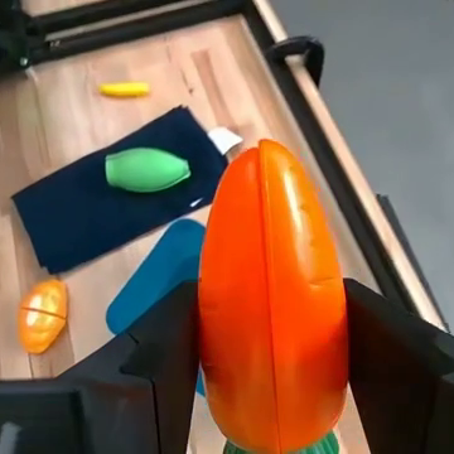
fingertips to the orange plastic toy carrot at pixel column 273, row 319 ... 1 in
